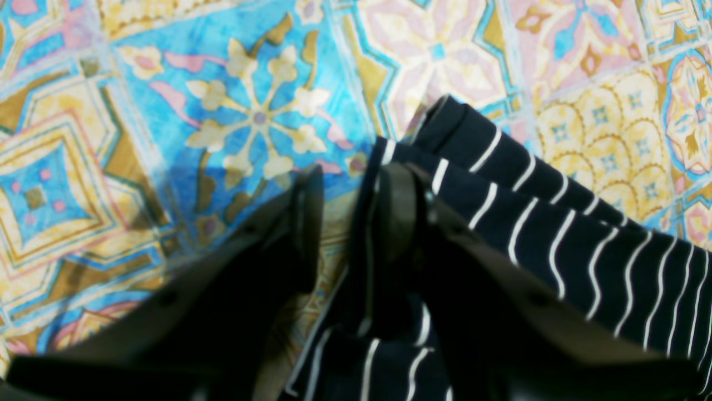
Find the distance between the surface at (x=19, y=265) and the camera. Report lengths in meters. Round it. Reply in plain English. The depth of the surface at (x=19, y=265) is 0.12 meters.
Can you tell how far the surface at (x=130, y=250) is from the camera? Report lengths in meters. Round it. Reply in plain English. The depth of the surface at (x=130, y=250) is 0.12 meters.
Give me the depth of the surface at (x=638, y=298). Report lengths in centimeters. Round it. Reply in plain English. From the viewpoint of this photo, the surface at (x=638, y=298) is 17 centimeters away.
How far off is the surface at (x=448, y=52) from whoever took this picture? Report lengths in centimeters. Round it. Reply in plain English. From the lens, the surface at (x=448, y=52) is about 15 centimeters away.
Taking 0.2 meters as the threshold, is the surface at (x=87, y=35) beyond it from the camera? No.
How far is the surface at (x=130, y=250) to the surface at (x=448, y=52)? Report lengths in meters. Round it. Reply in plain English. The surface at (x=448, y=52) lies at a distance from the surface at (x=130, y=250) of about 0.17 meters.
